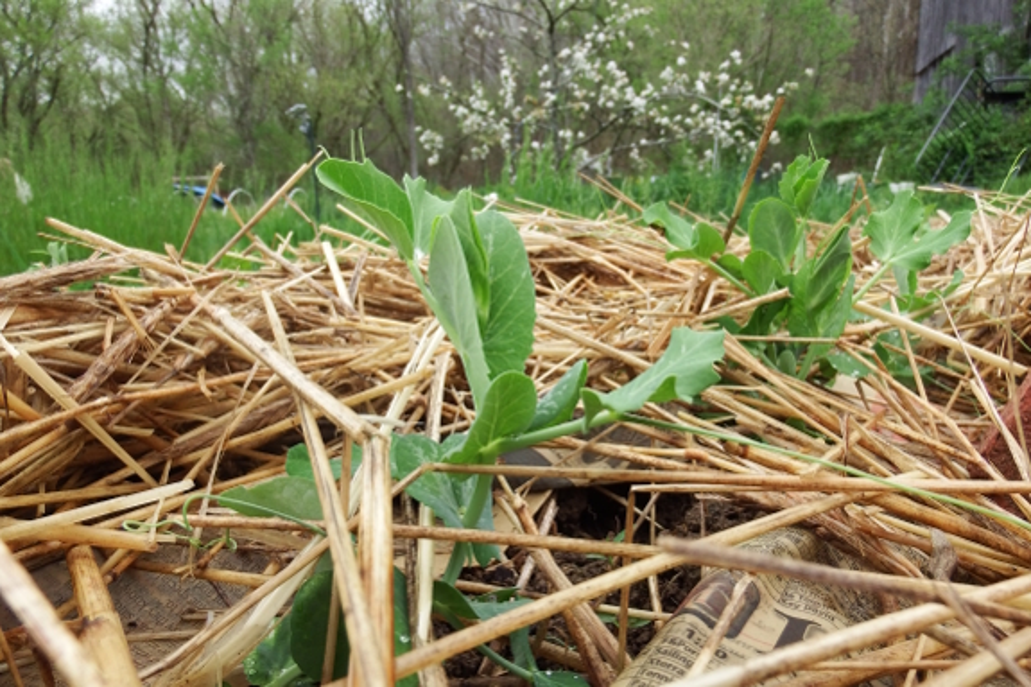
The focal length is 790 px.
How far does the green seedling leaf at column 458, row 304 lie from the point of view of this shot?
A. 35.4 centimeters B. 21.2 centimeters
B. 21.2 centimeters

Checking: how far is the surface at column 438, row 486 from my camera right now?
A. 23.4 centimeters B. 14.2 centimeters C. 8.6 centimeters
A. 23.4 centimeters

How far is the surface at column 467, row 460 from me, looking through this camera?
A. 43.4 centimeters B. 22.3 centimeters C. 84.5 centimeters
B. 22.3 centimeters

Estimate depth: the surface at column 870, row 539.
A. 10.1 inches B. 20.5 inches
A. 10.1 inches

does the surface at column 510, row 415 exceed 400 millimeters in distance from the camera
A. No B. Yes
A. No

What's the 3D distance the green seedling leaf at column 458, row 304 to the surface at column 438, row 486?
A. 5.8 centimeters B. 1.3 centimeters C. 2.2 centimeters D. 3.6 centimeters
A. 5.8 centimeters

